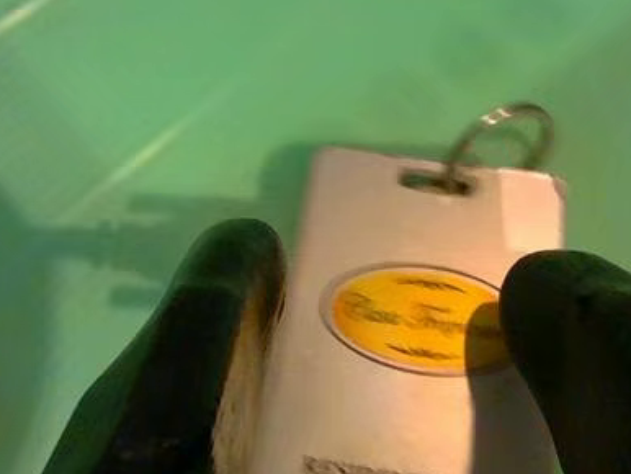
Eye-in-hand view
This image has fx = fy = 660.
Pixel (394, 384) has a depth from the camera of 9.8cm.
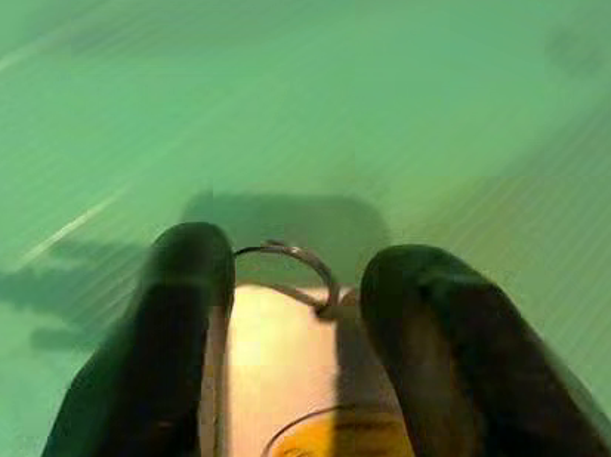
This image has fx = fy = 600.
The white key tag at (305, 401) has a depth from the camera of 10.8cm.
